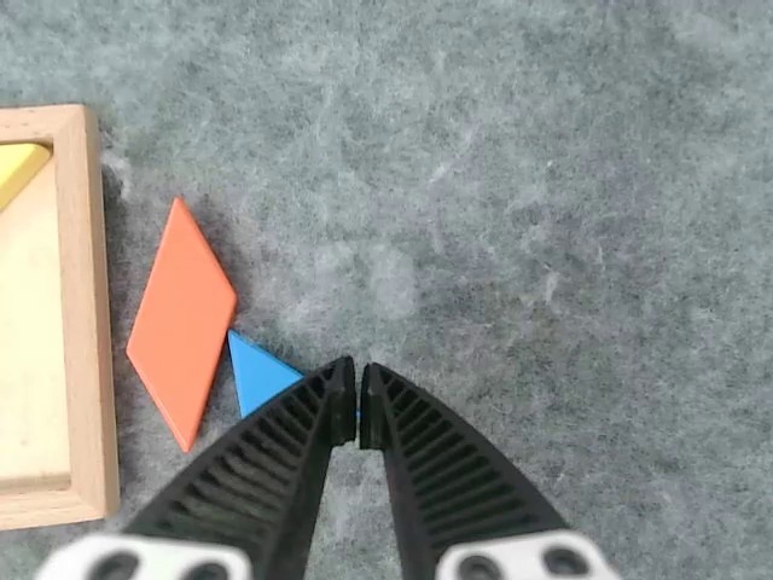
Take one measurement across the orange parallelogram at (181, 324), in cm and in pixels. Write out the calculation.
True size ≈ 2.6 cm
Edge pixels: (138, 311), (224, 338)
Size in pixels = √((224 - 138)² + (338 - 311)²) = 90 px
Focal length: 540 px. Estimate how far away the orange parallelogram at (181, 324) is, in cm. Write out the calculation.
Distance = focal length × true size / size in pixels = 540 × 2.6 / 90 = 15.6 cm
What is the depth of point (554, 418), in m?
0.175
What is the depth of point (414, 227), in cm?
17.6
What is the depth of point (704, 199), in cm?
18.3
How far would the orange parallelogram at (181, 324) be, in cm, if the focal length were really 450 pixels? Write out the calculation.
Distance = focal length × true size / size in pixels = 450 × 2.6 / 90 = 13.0 cm
